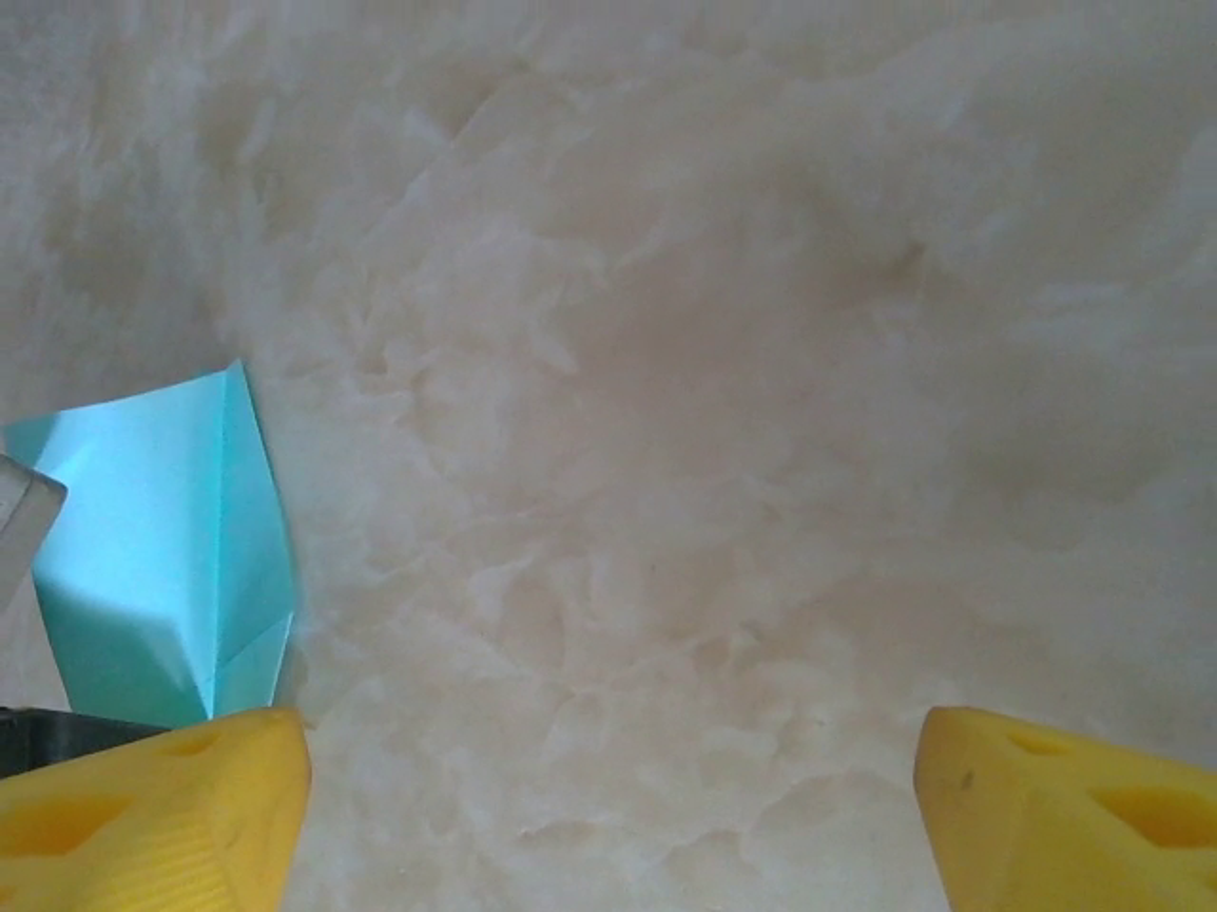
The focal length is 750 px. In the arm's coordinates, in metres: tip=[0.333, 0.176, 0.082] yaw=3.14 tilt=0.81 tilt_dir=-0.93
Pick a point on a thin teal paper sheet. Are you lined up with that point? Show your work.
Thin teal paper sheet: at (162, 565)
Where the gripper would land if lowered vertically: (799, 683)
Offset right in the image: about -0.213 m
Offset up in the image: about 0.028 m
Image right, in the arm's axes = (cos(yaw), sin(yaw)) = (cos(3.14), sin(3.14)) = (-1.000, 0.002)
Image up, in the arm's axes = (-sin(yaw), cos(yaw)) = (-0.002, -1.000)
Move = offset right * image right + offset up * image up = -0.213 * (-1.000, 0.002) + 0.028 * (-0.002, -1.000) = (0.213, -0.028) m
Target = tip + move = (0.333, 0.176) + (0.213, -0.028) = (0.546, 0.148) m
Length of the move = sqrt(0.213^2 + (-0.028)^2) = 0.215 m
Lined up (within 0.02 m)? 0.215 >= 0.02, so no
